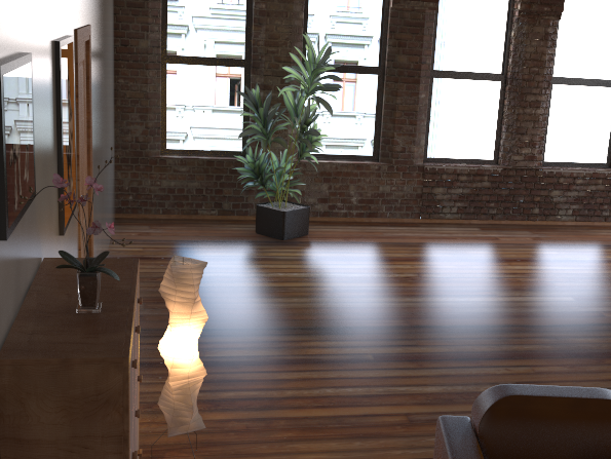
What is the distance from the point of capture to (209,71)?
32.8ft

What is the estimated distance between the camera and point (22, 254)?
3464mm

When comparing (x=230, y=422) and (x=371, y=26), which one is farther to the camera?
(x=371, y=26)

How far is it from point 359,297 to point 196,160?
317 centimetres

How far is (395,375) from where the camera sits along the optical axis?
19.8 ft

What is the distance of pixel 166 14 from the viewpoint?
9795 millimetres

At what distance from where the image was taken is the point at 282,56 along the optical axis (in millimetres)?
9903

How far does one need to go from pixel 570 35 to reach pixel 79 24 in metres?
6.61

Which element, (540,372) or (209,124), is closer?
(540,372)

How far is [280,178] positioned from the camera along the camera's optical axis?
9646 millimetres

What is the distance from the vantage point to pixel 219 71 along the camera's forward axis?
32.8 ft

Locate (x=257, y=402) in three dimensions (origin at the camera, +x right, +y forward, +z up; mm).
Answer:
(-291, 5546, -1049)

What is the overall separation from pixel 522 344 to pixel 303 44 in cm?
470

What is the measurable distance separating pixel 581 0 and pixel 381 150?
2.92 metres

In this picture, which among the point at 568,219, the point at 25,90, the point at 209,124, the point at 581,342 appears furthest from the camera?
the point at 568,219

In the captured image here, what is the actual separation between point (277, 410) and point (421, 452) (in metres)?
0.94

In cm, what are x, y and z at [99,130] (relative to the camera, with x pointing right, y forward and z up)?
(-164, 747, 79)

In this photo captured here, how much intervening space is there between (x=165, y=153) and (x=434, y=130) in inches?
120

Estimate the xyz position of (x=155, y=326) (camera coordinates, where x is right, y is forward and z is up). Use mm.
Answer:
(-1096, 6781, -711)

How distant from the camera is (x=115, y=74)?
970cm

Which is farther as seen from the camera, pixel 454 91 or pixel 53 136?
pixel 454 91

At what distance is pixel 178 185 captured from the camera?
10075 millimetres

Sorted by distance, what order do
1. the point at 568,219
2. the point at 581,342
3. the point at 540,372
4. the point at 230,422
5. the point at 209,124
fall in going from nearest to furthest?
the point at 230,422, the point at 540,372, the point at 581,342, the point at 209,124, the point at 568,219
